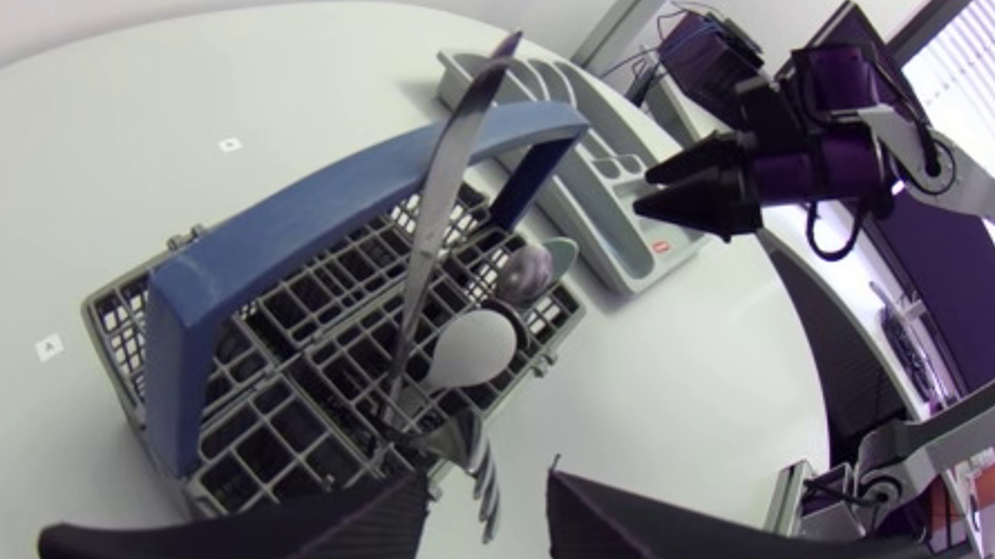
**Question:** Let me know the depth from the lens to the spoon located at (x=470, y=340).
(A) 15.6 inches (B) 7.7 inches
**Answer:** B

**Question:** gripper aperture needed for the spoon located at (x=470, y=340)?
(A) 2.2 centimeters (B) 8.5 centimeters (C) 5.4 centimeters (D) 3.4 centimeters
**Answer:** D

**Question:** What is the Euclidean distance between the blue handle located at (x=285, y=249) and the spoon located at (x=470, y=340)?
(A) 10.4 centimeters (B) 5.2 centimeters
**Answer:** A

